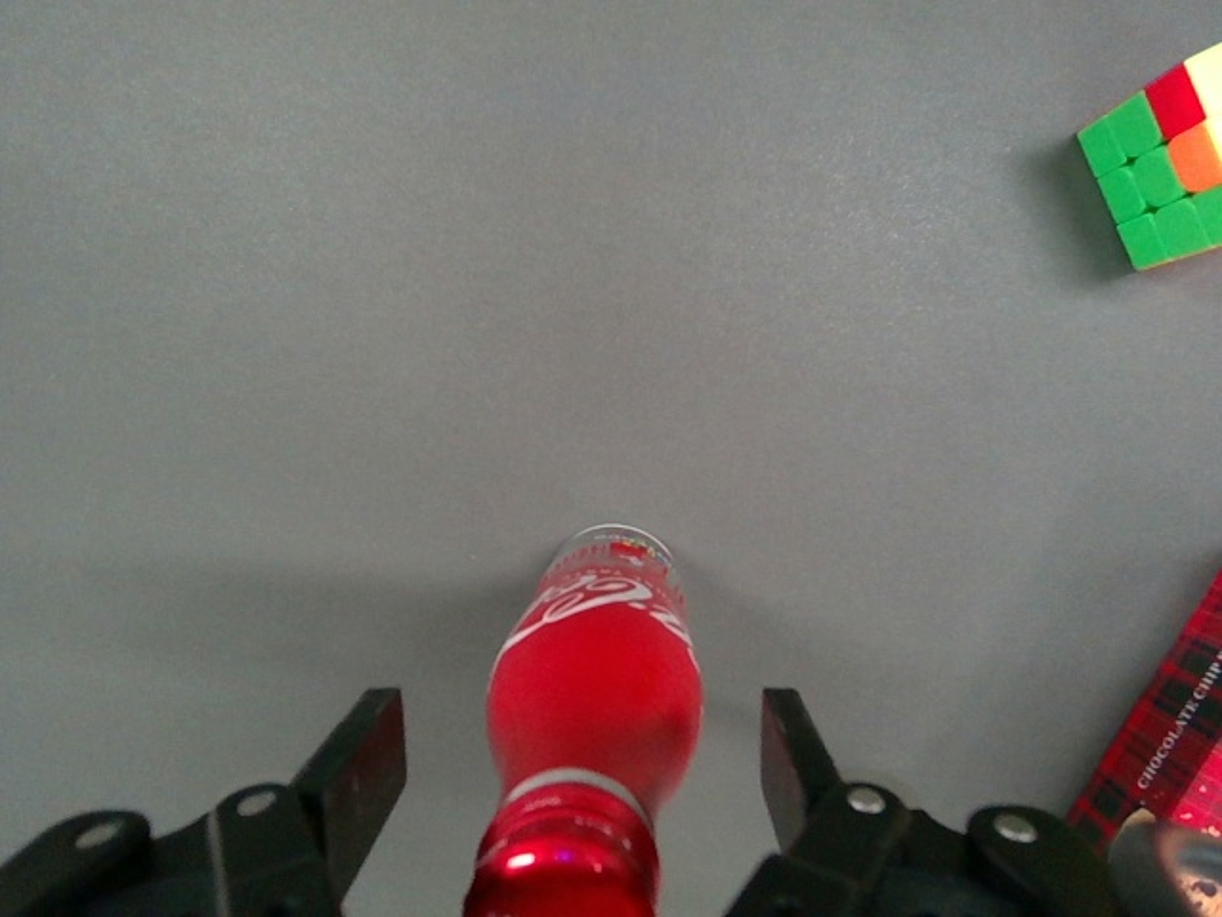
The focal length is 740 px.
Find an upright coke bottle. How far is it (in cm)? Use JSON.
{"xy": [596, 709], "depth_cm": 14.6}
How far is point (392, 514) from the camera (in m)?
0.286
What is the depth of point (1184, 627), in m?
0.280
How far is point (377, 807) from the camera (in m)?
0.141
